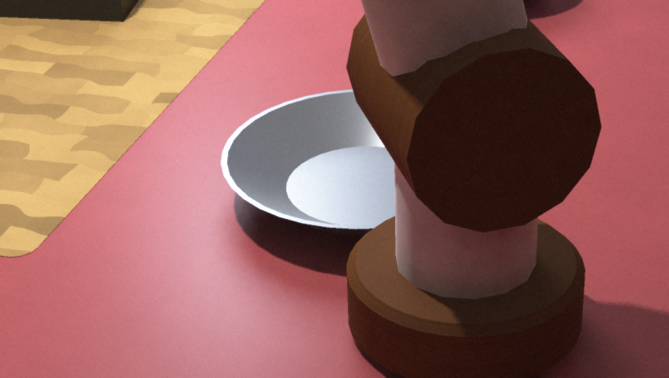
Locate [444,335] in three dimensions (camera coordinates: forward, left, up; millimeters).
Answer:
(613, -47, -62)

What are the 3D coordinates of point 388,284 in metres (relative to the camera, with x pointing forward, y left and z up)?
(0.641, -0.024, -0.043)

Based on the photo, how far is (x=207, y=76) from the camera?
0.911 meters

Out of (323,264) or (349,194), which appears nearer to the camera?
(323,264)

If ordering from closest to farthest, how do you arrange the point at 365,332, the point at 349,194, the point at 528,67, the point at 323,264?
the point at 528,67, the point at 365,332, the point at 323,264, the point at 349,194

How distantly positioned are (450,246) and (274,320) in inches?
4.20

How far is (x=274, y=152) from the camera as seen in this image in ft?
2.622

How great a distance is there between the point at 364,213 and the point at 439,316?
14.4 cm

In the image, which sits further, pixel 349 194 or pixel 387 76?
pixel 349 194

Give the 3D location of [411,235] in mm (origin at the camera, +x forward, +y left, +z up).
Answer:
(628, -33, -20)

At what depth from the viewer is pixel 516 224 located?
59.8cm

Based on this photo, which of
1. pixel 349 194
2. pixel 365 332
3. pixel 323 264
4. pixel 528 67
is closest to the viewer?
pixel 528 67

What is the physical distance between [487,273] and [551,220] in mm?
135

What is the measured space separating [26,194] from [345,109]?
0.186 metres

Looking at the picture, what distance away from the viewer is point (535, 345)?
2.043 ft

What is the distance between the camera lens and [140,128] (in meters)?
0.852

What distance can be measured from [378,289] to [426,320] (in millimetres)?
31

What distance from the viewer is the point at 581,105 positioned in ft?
1.896

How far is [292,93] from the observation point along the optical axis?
0.887 m

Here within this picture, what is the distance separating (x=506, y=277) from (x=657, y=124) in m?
0.248

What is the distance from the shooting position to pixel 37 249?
0.741 m

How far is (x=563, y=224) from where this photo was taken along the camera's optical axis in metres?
0.745
